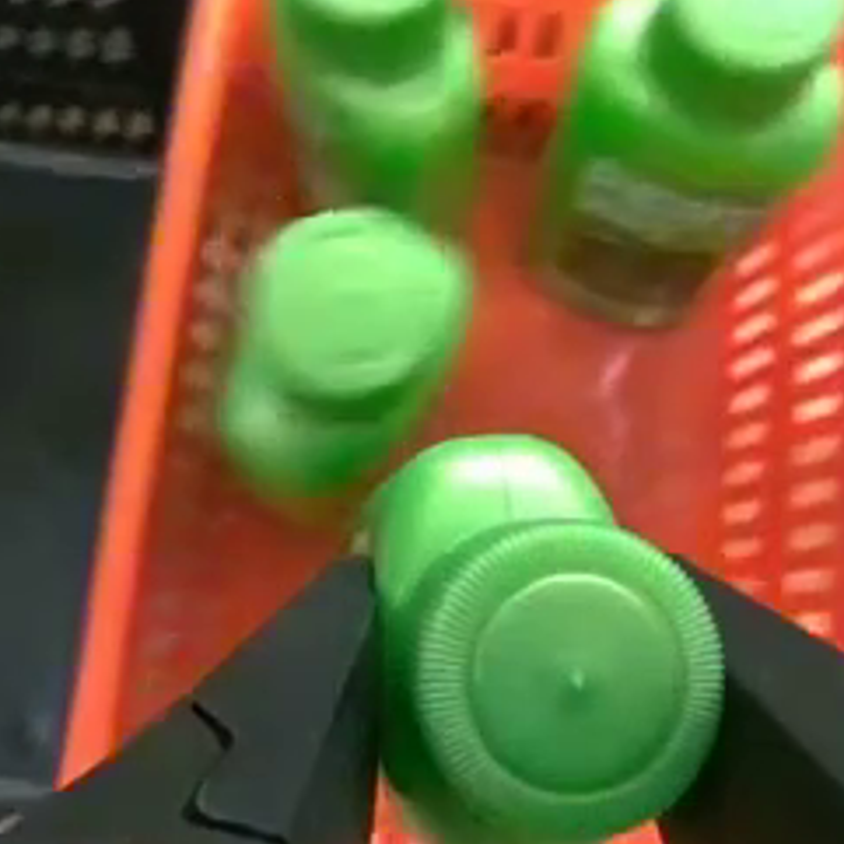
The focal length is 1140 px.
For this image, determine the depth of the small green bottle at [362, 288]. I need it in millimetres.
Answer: 129 millimetres.
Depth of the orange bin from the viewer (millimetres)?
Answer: 217 millimetres.
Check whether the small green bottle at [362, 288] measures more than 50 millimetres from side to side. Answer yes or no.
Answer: No.
